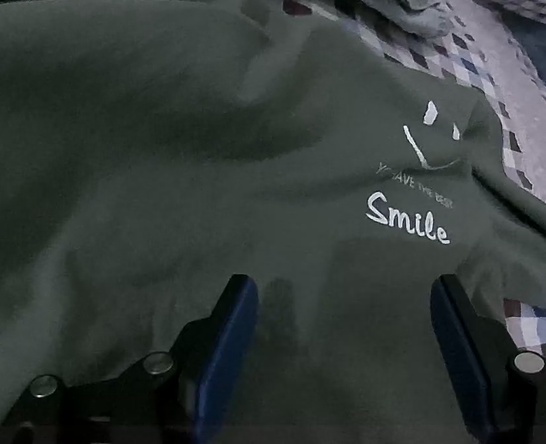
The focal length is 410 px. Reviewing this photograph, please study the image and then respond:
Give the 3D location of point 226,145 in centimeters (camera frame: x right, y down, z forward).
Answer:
(-1.8, -2.8, 15.0)

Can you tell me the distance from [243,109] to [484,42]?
53.7cm

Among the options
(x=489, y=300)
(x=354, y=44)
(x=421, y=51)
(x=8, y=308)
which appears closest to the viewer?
(x=8, y=308)

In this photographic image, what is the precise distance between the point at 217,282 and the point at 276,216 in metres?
0.039

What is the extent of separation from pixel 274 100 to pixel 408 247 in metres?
0.104

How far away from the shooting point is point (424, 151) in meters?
0.210

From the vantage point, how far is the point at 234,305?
0.102m

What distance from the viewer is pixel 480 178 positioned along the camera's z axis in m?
0.262

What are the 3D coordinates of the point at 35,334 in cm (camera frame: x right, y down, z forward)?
(-6.8, 3.3, 9.8)

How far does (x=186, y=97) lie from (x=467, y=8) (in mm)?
658

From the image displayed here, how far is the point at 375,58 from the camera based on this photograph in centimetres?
19.0

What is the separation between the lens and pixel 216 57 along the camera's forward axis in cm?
12.8

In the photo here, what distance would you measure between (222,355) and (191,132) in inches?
3.12

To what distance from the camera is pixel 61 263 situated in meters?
0.110

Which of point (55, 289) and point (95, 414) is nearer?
point (95, 414)

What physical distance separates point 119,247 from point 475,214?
0.711ft

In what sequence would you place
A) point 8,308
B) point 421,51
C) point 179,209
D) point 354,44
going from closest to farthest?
point 8,308
point 179,209
point 354,44
point 421,51

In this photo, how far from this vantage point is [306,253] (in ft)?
0.556

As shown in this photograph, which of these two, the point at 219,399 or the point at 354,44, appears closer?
the point at 219,399

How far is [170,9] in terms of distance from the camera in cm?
11.3

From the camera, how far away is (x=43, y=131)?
0.101 meters

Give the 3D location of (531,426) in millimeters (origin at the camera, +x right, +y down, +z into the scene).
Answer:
(42, 37, 53)

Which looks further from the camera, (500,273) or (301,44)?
(500,273)
